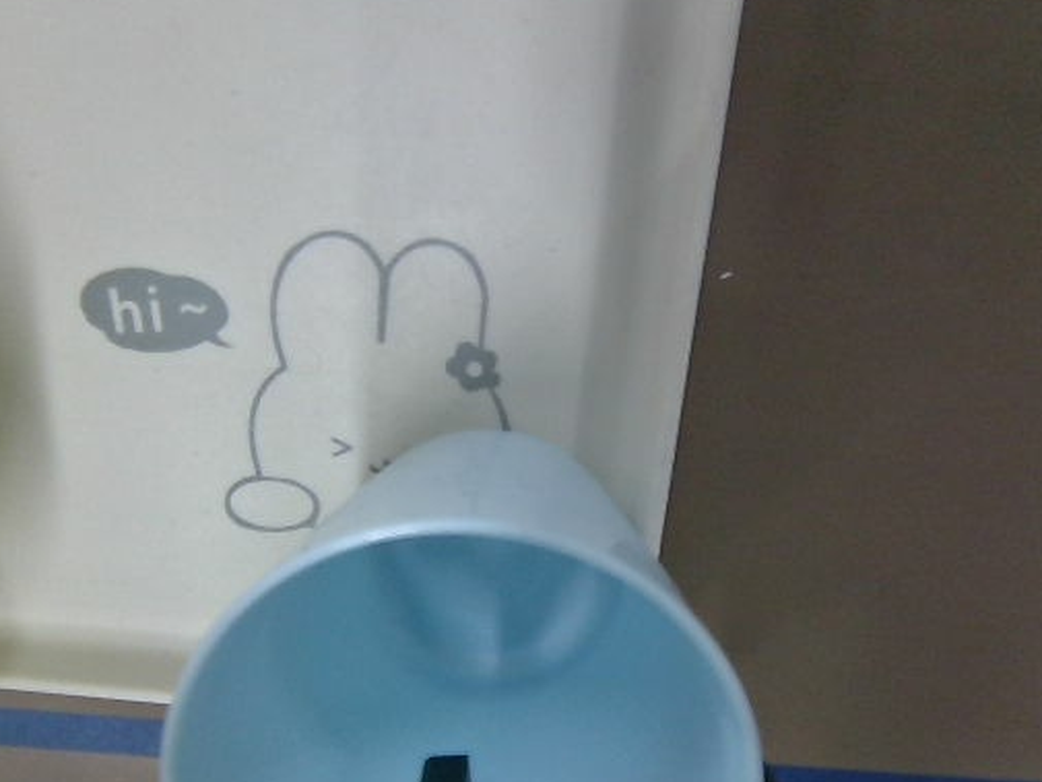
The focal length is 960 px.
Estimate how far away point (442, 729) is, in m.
0.178
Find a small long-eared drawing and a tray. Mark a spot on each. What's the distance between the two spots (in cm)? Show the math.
Small long-eared drawing: pixel (388, 366), depth ≈ 19.0 cm
Tray: pixel (223, 236), depth ≈ 18.2 cm
Gap in the image plane ≈ 3.9 cm
Depth gap = 19.0 - 18.2 = 0.8 cm
Total distance = √(gap in the image plane² + depth gap²) = √(3.9² + 0.8²) = 4.0 cm
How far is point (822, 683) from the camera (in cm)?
21.3
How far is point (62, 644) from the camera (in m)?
0.209
